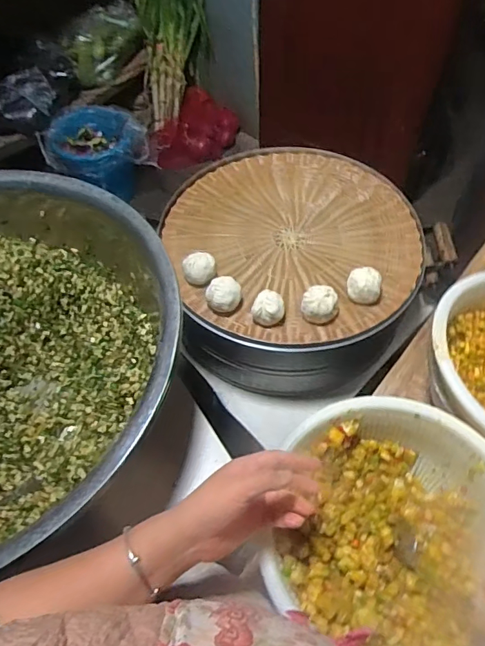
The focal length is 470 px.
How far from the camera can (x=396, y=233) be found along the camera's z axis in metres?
0.990

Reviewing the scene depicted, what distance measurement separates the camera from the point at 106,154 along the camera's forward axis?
1.800 m

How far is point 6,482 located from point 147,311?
33.9 centimetres

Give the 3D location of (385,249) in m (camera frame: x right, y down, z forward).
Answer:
(0.292, -0.150, 0.969)

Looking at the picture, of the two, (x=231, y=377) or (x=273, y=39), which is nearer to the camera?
(x=231, y=377)

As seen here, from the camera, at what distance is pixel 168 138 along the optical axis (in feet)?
7.409

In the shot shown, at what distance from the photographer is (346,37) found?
1776mm

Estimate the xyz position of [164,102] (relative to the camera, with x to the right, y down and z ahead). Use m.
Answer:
(-0.362, -1.026, 2.209)

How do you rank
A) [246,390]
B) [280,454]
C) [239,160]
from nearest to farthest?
[280,454] → [246,390] → [239,160]

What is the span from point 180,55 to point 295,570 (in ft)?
7.105

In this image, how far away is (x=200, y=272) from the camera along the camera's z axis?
2.915 feet

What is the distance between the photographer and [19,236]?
0.856 metres

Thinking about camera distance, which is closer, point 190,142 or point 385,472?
point 385,472

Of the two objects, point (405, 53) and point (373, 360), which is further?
point (405, 53)

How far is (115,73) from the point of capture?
2.140 m

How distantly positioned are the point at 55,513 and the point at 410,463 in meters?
0.439

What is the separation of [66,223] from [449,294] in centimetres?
66.7

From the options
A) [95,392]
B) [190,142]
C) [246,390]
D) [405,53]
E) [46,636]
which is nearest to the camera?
[46,636]

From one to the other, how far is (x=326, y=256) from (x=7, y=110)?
4.840 ft

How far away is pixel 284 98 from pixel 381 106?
0.415 m

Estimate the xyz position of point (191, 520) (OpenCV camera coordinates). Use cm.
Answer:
(-4.4, 17.4, 41.6)

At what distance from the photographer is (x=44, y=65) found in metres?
1.864

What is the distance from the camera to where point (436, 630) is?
48.2 cm
